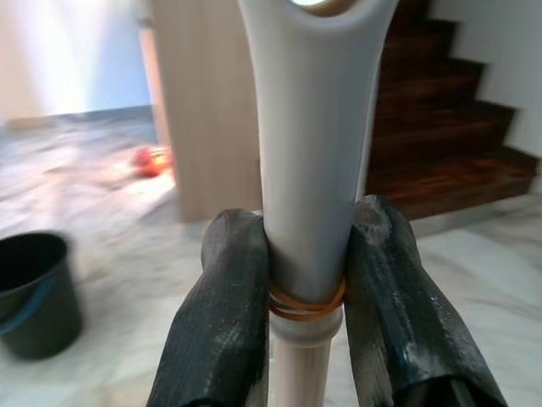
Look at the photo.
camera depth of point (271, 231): 8 cm.
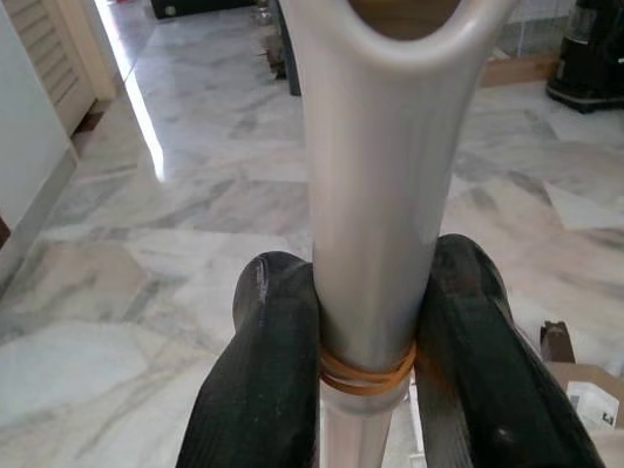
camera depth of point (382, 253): 7 cm.
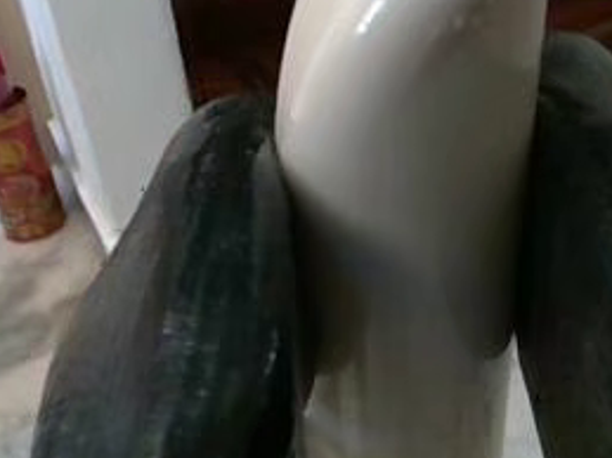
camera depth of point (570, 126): 8 cm.
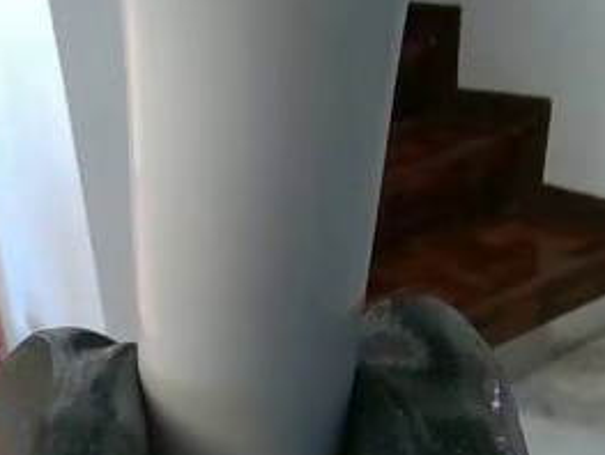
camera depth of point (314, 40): 7 cm.
